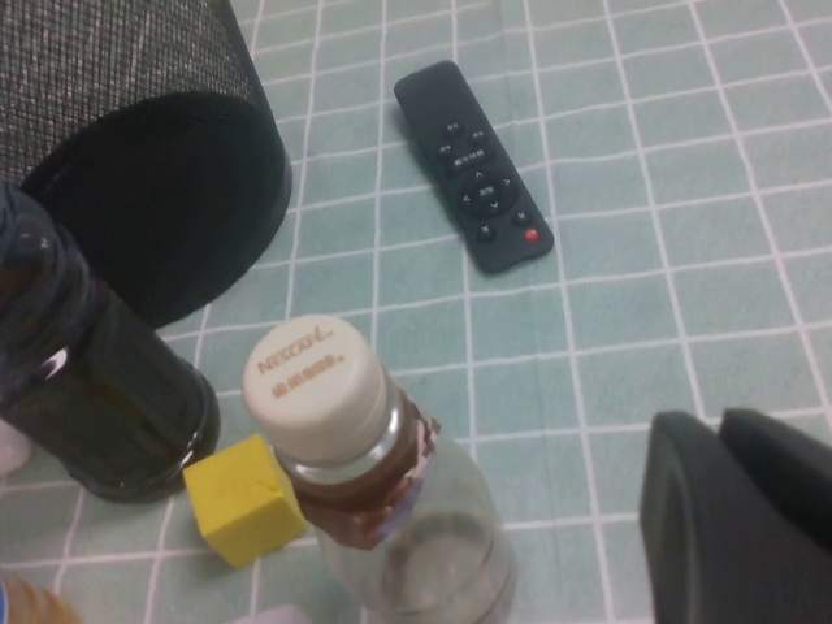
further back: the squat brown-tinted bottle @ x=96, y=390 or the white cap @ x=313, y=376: The squat brown-tinted bottle.
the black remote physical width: 1.6 inches.
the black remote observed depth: 16.8 inches.
